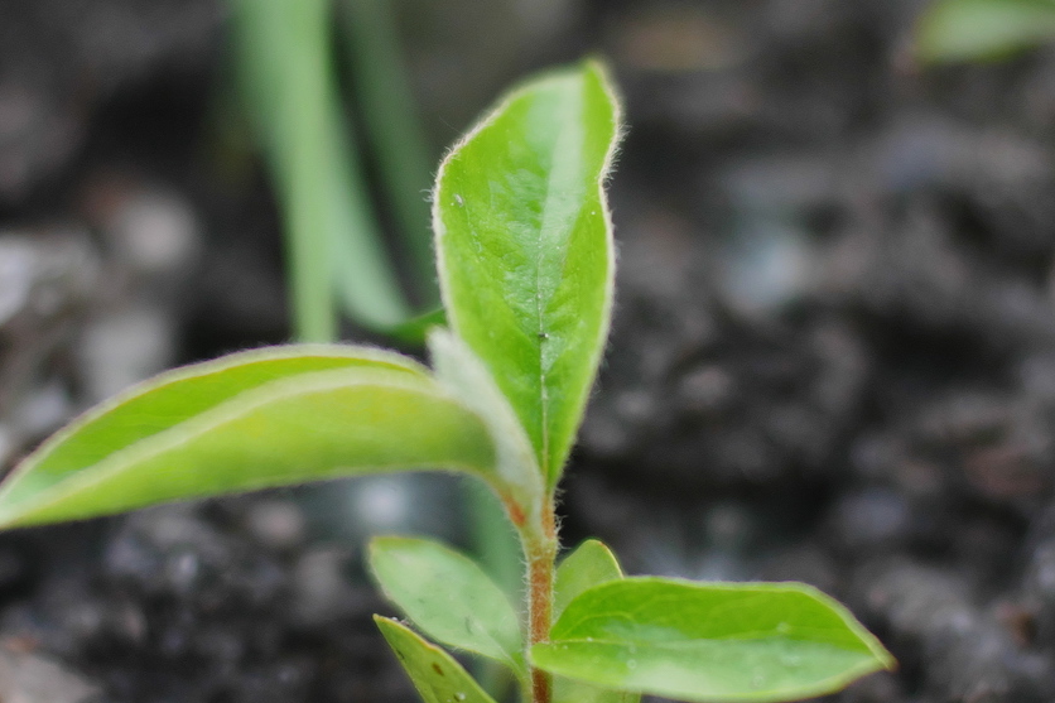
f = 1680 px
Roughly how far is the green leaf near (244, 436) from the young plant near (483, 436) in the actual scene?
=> 1.4 cm
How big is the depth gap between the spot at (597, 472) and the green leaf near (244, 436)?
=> 6.5 cm
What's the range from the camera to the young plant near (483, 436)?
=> 9.0 cm
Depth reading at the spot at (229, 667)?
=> 13.2 cm
